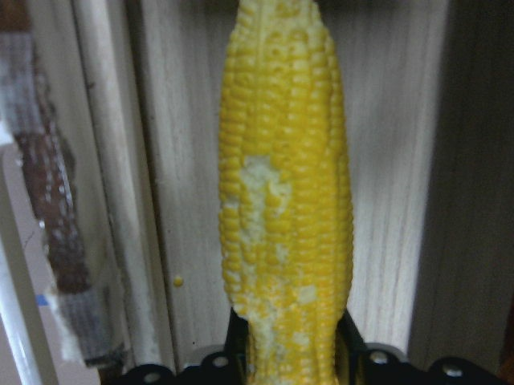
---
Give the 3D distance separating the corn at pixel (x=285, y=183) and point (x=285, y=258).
~2.5 cm

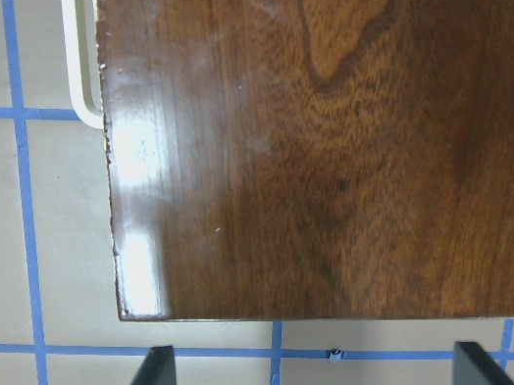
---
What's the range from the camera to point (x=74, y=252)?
~45.4 cm

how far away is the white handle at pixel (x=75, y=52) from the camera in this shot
~26.0 cm

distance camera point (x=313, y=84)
~20.8 cm

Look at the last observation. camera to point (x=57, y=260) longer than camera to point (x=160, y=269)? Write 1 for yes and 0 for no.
1

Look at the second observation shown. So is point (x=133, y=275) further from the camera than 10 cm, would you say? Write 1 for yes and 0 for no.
1

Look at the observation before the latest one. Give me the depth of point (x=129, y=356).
~13.1 cm

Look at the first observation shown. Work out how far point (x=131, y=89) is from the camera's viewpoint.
~13.0 cm

